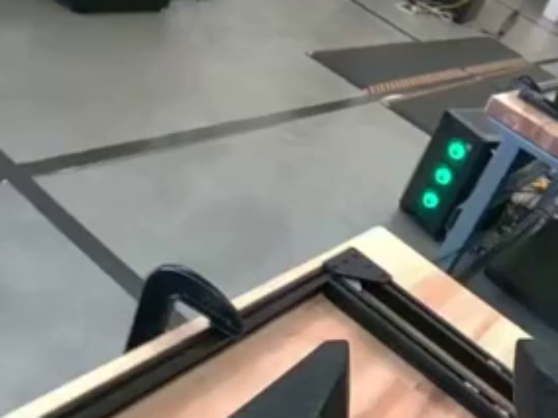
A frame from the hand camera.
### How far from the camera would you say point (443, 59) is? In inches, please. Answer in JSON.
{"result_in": 184.0}

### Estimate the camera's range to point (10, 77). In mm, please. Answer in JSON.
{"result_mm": 2651}

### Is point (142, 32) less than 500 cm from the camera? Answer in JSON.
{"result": true}

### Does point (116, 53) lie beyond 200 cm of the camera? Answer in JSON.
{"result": true}

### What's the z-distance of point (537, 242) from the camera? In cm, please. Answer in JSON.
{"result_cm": 215.4}

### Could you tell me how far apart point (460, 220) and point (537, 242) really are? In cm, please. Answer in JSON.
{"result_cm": 64.4}

